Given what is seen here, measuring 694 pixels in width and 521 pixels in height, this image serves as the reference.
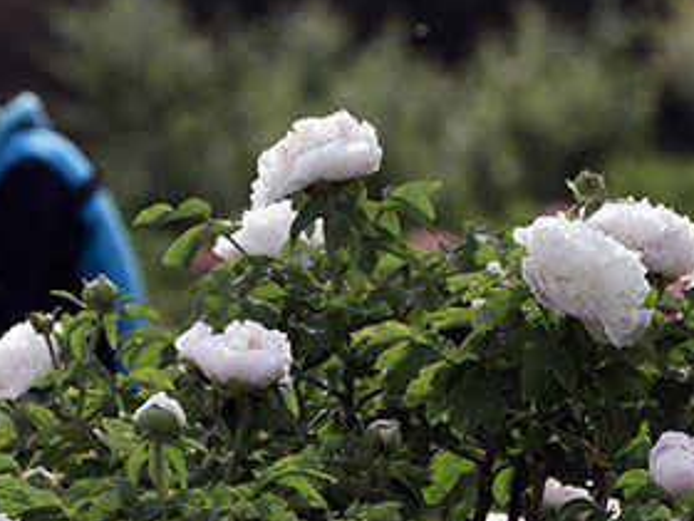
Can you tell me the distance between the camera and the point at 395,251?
6144 mm

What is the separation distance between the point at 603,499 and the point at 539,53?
83.3 ft

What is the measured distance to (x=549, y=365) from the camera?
553cm

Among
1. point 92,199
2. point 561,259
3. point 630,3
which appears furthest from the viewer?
point 630,3

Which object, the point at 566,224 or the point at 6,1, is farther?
the point at 6,1

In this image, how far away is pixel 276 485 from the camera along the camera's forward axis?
566 centimetres

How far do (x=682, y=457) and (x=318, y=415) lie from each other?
642 millimetres

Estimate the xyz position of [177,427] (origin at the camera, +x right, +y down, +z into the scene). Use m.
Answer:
(-0.19, 0.19, 5.44)

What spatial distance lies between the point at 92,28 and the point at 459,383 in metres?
23.7

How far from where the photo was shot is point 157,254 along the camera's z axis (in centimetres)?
2108

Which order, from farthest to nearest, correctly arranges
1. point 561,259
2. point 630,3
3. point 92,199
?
point 630,3 → point 92,199 → point 561,259

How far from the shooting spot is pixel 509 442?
5.99m

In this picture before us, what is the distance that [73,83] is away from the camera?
2952 centimetres

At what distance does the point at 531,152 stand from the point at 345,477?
22.0m

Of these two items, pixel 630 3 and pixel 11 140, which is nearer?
pixel 11 140

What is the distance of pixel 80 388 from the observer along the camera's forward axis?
6.20 metres

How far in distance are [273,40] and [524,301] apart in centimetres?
2820

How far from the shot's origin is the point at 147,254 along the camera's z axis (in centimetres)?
2111

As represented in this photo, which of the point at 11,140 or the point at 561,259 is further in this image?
the point at 11,140

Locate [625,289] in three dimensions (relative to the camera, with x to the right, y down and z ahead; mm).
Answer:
(311, 32, 5466)

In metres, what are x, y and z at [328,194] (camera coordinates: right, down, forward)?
(-0.02, -0.08, 6.11)

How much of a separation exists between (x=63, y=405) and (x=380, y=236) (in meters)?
0.45

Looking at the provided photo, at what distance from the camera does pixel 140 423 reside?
17.7 ft
